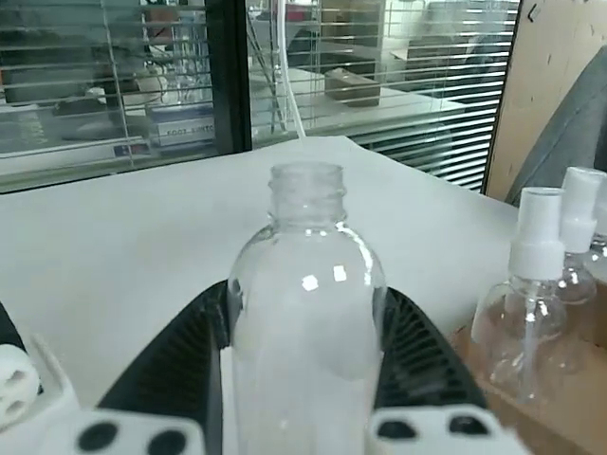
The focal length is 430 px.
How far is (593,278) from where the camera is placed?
25.1cm

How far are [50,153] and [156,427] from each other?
77.5 cm

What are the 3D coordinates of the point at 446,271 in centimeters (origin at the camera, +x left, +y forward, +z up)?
(-12.5, 39.9, -4.1)

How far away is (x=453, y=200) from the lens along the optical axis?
54.9cm

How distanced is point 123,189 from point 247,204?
6.48 inches

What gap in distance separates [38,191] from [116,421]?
566 mm

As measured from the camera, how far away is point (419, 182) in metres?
0.601

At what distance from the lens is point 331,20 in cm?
89.6

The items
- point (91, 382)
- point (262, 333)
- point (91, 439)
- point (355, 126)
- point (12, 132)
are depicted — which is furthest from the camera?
point (355, 126)

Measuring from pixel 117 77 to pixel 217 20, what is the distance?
0.645ft

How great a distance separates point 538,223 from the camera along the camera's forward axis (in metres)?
0.219

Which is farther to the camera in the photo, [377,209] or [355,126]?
[355,126]

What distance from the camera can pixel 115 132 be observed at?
2.471ft

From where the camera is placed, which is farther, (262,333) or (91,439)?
(262,333)

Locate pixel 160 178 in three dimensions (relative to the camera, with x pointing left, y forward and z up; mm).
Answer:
(207, 585, 67)

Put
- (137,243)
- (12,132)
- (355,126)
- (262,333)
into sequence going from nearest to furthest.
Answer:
(262,333)
(137,243)
(12,132)
(355,126)

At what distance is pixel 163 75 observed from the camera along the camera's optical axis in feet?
2.478

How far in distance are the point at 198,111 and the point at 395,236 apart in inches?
20.14

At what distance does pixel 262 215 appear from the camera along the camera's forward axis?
1.635 ft

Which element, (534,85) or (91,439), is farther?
(534,85)

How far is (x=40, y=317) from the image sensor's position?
0.331 metres

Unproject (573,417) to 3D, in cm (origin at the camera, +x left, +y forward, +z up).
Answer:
(-15.8, 25.9, -11.5)

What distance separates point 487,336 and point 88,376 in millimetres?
251
